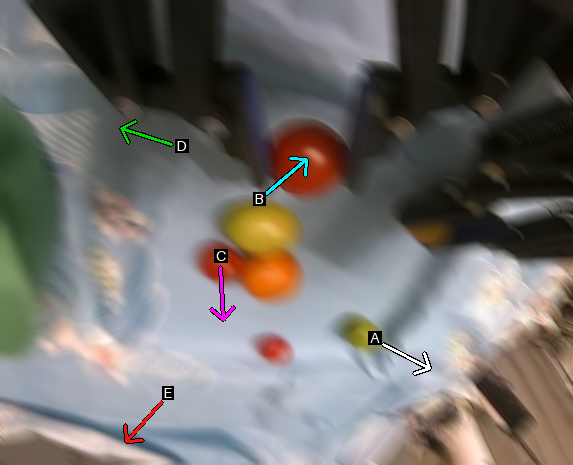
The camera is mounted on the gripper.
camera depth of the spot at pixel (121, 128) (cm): 12.0
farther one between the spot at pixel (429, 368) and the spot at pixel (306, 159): spot at pixel (429, 368)
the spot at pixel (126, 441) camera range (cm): 34.1
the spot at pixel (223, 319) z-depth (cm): 24.9
